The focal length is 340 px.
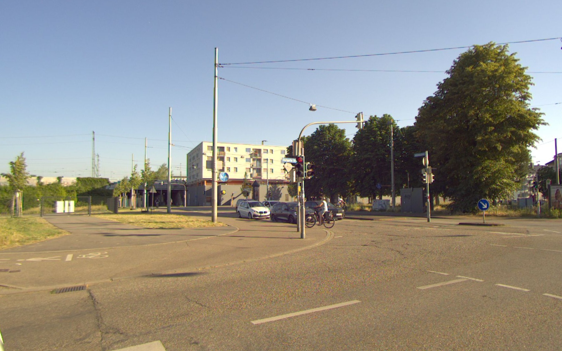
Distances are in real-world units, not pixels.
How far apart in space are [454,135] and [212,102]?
24.5 meters

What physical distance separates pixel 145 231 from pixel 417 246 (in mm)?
10935

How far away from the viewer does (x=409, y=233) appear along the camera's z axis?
526 inches

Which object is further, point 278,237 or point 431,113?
point 431,113

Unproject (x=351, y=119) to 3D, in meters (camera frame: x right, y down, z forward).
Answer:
(3.78, -2.89, 18.27)

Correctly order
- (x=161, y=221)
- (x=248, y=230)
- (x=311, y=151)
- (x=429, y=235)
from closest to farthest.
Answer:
(x=429, y=235)
(x=248, y=230)
(x=161, y=221)
(x=311, y=151)

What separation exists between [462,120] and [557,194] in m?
9.79

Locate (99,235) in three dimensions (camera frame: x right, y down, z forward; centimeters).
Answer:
(-711, 226, 1352)

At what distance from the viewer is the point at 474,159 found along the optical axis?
1246 inches

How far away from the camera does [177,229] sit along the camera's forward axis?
15269mm

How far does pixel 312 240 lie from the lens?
12.2m

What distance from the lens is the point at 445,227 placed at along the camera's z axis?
14.9 m

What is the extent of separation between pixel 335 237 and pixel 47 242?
32.8 feet

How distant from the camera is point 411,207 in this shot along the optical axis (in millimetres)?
36858

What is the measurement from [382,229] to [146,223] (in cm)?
1260

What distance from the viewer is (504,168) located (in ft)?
114

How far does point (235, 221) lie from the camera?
65.3 feet

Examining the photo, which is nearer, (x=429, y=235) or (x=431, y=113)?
(x=429, y=235)

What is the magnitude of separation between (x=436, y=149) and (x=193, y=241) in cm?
2823

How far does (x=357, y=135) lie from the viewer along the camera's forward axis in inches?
1947

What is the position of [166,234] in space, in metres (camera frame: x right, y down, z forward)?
(-4.49, 2.23, 13.43)

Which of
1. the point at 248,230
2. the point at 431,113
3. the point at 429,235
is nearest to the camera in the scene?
the point at 429,235

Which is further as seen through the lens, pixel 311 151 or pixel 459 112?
pixel 311 151
